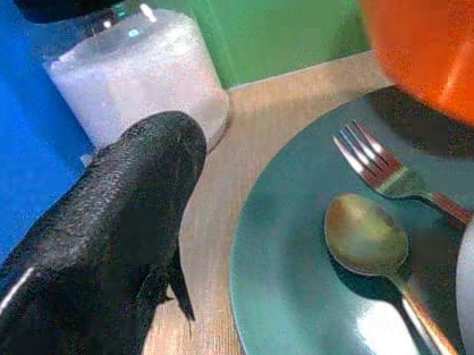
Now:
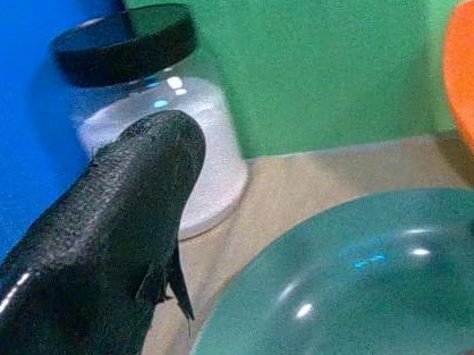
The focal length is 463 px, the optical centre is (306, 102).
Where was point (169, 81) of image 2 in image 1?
[138, 8]
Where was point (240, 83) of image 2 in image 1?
[208, 10]
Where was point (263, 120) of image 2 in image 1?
[235, 47]
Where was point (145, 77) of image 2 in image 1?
[111, 7]
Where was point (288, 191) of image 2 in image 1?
[272, 113]
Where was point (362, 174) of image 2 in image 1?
[342, 87]
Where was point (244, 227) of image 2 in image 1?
[235, 153]
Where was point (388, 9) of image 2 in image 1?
out of view
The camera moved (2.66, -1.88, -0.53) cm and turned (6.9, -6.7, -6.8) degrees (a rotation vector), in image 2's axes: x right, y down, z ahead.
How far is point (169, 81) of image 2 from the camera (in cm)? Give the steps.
Same point in image 1: (138, 8)
Lens distortion: small
With the camera's turn undone = (138, 8) rotated by (-6.9, 6.7, 6.8) degrees = (208, 52)
Disparity in x = 208 − 169 = 39 px
Pixels from centre = 208 − 306 = -98 px
Depth = (focal length × move right − pixels from centre × move ahead) / disparity = (463 × 2.66 − (-98) × (-0.53)) / 39 = (1231.58 − 51.94) / 39 = 1179.64 / 39 = 30.2 cm
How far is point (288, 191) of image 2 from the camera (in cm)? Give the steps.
Same point in image 1: (272, 113)
Lens distortion: small
With the camera's turn undone = (272, 113) rotated by (-6.9, 6.7, 6.8) degrees = (322, 168)
Disparity in x = 322 − 288 = 34 px
Pixels from centre = 322 − 306 = 16 px
Depth = (focal length × move right − pixels from centre × move ahead) / disparity = (463 × 2.66 − 16 × (-0.53)) / 34 = (1231.58 − (-8.48)) / 34 = 1240.06 / 34 = 36.5 cm
